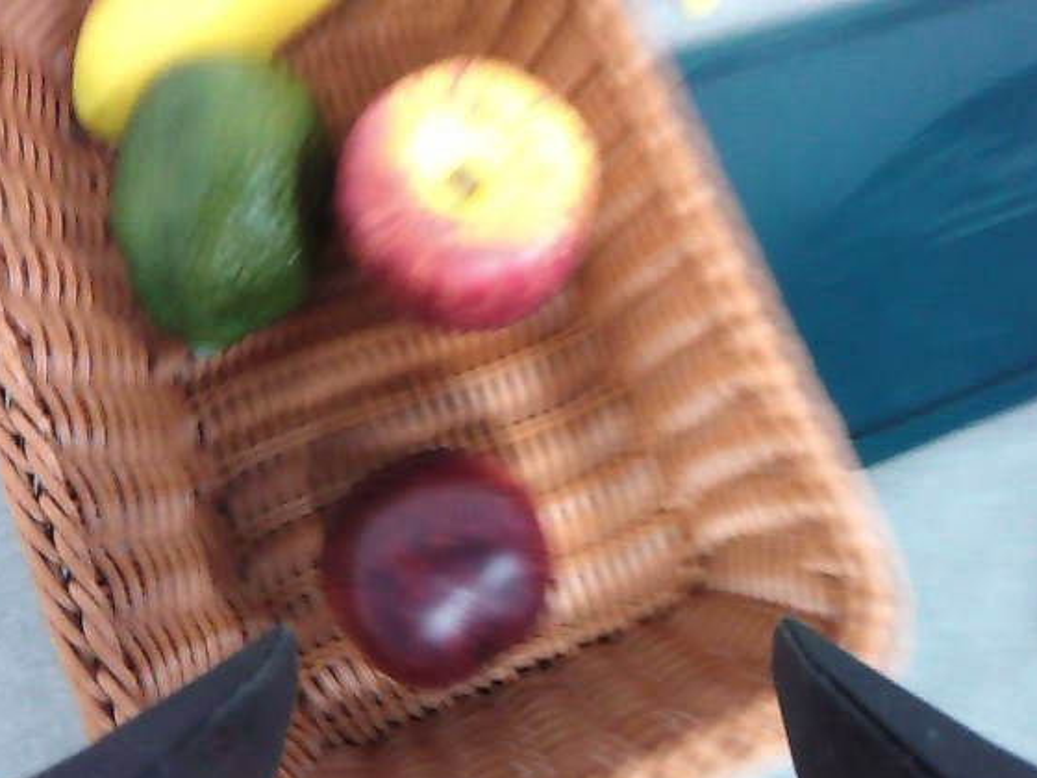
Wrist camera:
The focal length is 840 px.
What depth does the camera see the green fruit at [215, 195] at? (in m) 0.215 metres
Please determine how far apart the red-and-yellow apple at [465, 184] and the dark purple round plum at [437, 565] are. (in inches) 3.7 inches
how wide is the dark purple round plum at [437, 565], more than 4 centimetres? yes
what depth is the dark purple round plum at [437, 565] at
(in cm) 20.0 centimetres
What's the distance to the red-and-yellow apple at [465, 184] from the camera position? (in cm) 21.0 centimetres
